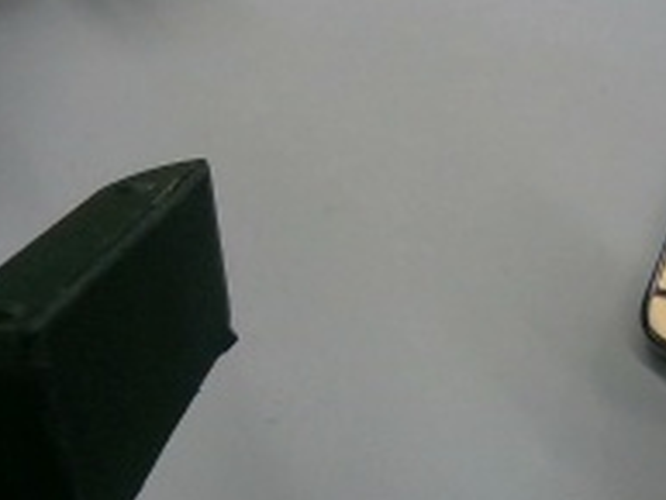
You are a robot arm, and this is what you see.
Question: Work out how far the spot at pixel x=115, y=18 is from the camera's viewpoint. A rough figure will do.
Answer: Somewhere near 33 cm.

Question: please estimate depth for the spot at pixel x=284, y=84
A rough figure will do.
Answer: The depth is 25 cm.

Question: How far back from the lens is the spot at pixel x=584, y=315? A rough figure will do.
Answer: Depth: 16 cm.

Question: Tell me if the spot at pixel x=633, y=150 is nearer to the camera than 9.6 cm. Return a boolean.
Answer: false

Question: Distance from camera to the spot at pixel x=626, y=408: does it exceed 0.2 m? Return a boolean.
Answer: false

